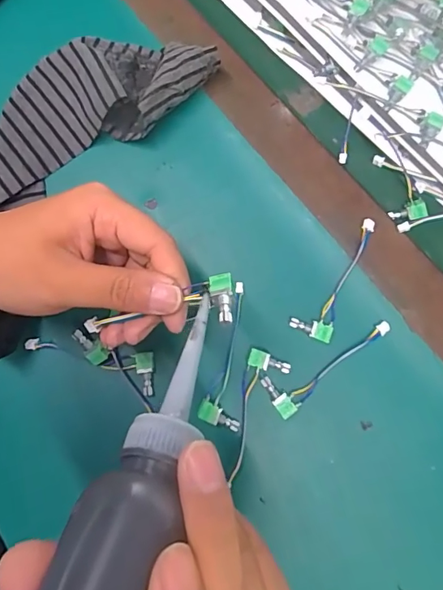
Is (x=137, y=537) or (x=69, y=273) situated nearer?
(x=137, y=537)

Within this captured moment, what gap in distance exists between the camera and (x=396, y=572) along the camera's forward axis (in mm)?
318

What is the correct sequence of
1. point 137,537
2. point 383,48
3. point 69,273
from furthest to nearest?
point 383,48 > point 69,273 > point 137,537

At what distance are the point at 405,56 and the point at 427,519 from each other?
0.311 metres

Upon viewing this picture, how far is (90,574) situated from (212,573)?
0.037 meters

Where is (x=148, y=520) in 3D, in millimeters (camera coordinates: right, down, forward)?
(-25, 69, 161)

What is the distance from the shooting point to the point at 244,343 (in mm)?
330

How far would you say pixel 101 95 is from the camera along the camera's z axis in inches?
12.45

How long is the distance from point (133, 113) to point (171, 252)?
17.4 cm

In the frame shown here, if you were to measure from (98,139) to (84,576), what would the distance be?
288 mm

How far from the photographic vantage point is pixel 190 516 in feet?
0.514

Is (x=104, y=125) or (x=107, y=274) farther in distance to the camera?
(x=104, y=125)

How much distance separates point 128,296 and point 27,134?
20.4 centimetres

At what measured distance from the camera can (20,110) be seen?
337 millimetres

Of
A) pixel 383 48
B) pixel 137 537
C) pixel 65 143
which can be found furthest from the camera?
pixel 65 143

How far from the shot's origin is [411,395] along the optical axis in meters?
0.323

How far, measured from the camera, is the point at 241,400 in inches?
12.68

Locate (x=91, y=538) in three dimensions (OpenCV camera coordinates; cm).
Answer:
(-4.3, 7.4, 15.9)

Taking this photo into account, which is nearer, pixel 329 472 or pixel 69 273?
pixel 69 273

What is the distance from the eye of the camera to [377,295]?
1.069ft

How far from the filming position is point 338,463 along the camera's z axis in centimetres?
32.4

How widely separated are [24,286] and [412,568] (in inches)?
11.33

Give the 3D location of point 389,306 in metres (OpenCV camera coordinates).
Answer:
(0.115, 0.002, 0.326)
